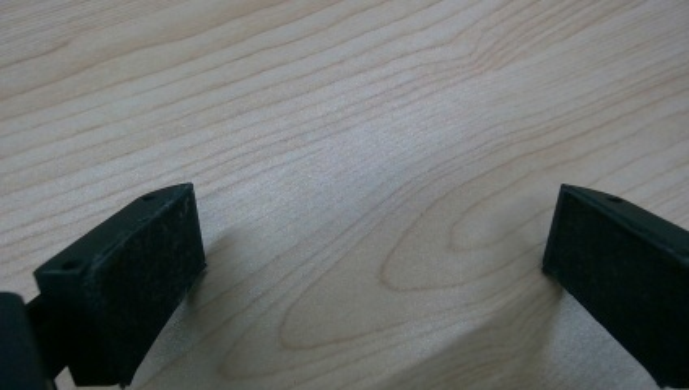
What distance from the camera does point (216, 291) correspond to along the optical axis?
9.3 centimetres

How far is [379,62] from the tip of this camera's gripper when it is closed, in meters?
0.051

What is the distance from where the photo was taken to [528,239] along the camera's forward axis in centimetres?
9.9

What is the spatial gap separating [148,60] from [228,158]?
0.052 metres

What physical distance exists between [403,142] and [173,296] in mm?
77

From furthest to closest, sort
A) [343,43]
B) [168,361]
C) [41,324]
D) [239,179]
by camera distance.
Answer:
[343,43], [239,179], [168,361], [41,324]

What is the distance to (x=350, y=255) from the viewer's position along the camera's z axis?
97 millimetres

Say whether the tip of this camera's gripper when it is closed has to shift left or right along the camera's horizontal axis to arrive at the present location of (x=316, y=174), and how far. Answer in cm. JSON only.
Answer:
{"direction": "left", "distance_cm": 1.8}

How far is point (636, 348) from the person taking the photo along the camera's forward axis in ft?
0.209

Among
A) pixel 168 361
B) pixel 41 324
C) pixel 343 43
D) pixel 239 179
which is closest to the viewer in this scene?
pixel 41 324

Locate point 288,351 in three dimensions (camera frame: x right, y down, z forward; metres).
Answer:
(-0.014, 0.039, 0.087)

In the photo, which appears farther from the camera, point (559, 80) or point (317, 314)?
point (559, 80)

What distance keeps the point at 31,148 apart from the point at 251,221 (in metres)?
0.076

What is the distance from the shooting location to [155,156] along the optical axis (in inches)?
4.30

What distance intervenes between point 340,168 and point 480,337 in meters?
0.060

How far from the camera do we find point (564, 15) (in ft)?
0.443

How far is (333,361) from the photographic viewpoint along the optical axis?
87 mm

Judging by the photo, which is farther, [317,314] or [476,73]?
[476,73]

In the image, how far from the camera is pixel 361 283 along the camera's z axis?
0.309 feet

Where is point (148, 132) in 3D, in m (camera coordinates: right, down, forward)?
(-0.063, -0.020, 0.113)

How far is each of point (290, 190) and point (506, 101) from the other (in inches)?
3.07

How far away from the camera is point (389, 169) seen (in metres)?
0.108

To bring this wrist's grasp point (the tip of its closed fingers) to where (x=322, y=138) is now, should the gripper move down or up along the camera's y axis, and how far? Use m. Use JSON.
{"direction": "up", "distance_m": 0.020}

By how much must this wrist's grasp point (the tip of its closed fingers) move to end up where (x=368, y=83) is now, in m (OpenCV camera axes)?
(-0.002, -0.040, 0.010)

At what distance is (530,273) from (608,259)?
0.028 meters

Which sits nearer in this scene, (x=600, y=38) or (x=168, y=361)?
(x=168, y=361)

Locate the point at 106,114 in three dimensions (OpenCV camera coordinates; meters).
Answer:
(-0.078, -0.027, 0.115)
